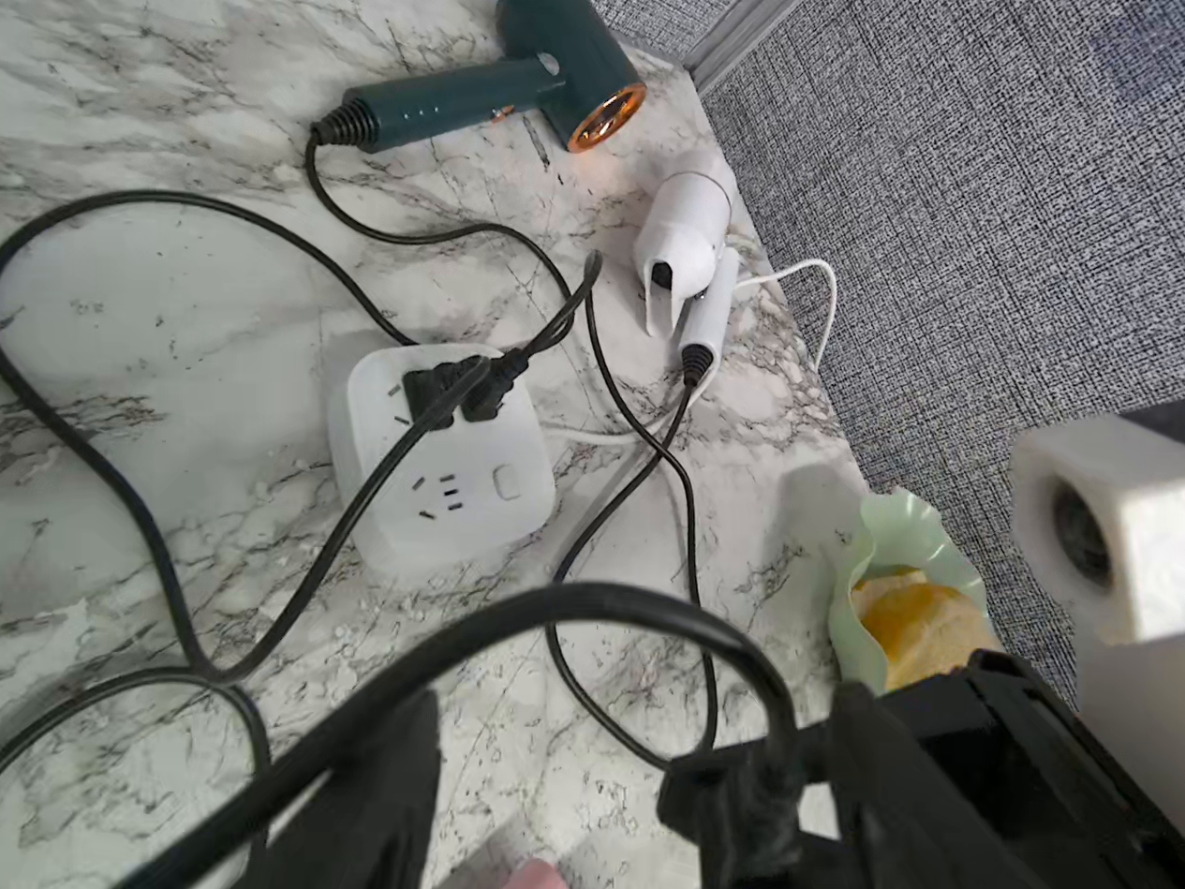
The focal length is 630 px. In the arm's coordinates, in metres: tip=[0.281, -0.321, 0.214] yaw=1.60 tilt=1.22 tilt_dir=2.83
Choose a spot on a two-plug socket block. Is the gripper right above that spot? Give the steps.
Two-plug socket block: at (444, 453)
Where the gripper would land: (233, 777)
Gap right in the picture: about 0.041 m
Gap up in the picture: about 0.116 m
Picture right, in the arm's axes = (cos(yaw), sin(yaw)) = (cos(1.60), sin(1.60)) = (-0.029, 1.000)
Picture up, in the arm's axes = (-sin(yaw), cos(yaw)) = (-1.000, -0.029)
Move = gap right * picture right + gap up * picture up = 0.041 * (-0.029, 1.000) + 0.116 * (-1.000, -0.029) = (-0.117, 0.038) m
New position = tip + move = (0.281, -0.321) + (-0.117, 0.038) = (0.164, -0.283) m
Distance to move = sqrt((-0.117)^2 + 0.038^2) = 0.123 m
Lined up (within 0.02 m)? 0.123 >= 0.02, so no
